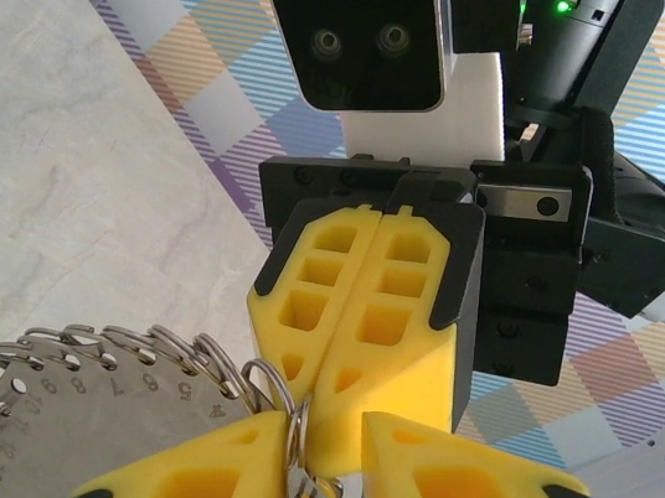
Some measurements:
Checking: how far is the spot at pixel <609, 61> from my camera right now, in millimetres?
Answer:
roughly 193 millimetres
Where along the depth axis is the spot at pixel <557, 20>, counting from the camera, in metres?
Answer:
roughly 0.179 metres
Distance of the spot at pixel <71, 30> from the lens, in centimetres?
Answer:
roughly 53.3 centimetres
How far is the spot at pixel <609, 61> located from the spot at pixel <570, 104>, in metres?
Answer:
roughly 0.021 metres
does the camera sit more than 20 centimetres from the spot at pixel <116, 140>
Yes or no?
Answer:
yes
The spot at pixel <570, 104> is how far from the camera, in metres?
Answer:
roughly 0.201 metres
